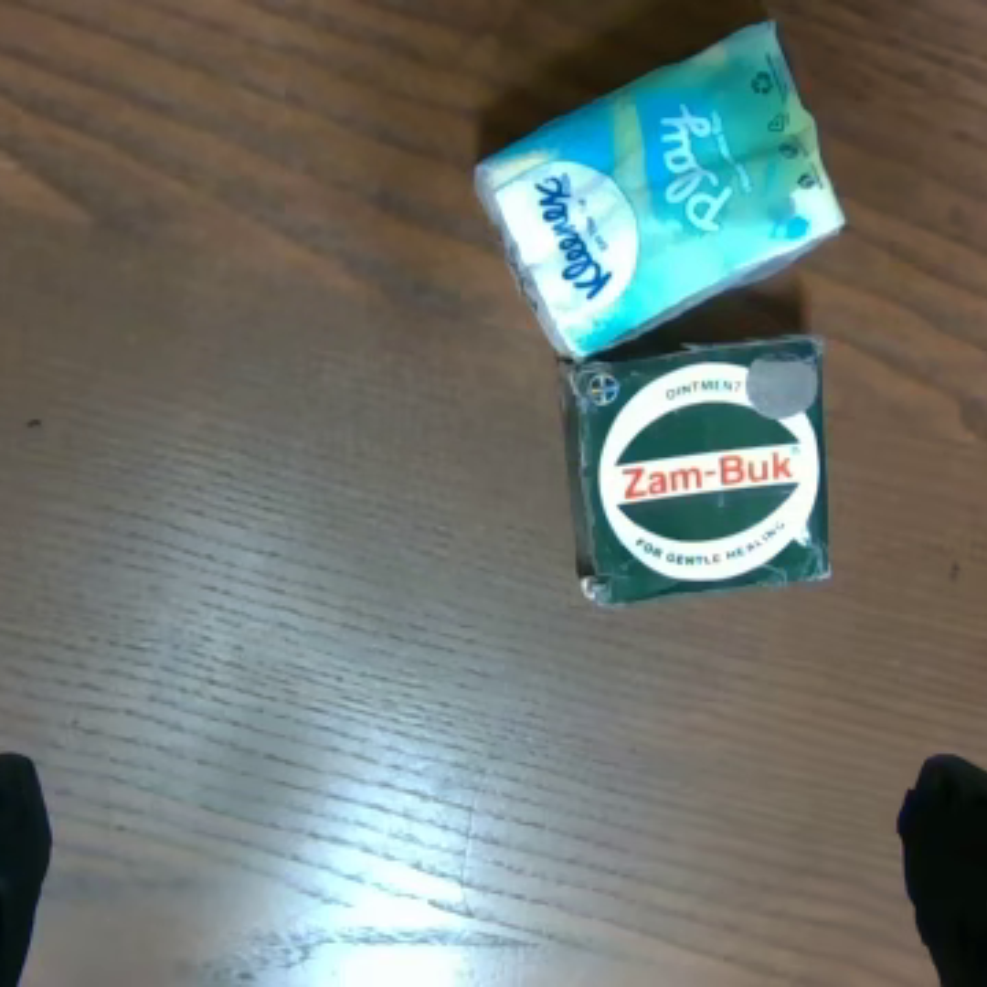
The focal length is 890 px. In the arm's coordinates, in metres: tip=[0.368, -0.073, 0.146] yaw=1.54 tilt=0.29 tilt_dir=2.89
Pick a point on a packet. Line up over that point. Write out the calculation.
Packet: at (659, 196)
Spot straight below the gripper: (426, 523)
Error right in the picture ≈ 0.051 m
Error up in the picture ≈ 0.084 m
Picture right, in the arm's axes = (cos(yaw), sin(yaw)) = (cos(1.54), sin(1.54)) = (0.031, 1.000)
Picture up, in the arm's axes = (-sin(yaw), cos(yaw)) = (-1.000, 0.031)
Move = error right * picture right + error up * picture up = 0.051 * (0.031, 1.000) + 0.084 * (-1.000, 0.031) = (-0.082, 0.054) m
Goal = tip + move = (0.368, -0.073) + (-0.082, 0.054) = (0.286, -0.019) m
Distance to move = sqrt((-0.082)^2 + 0.054^2) = 0.098 m
Lined up before the move (within 0.02 m)? 0.098 >= 0.02, so no
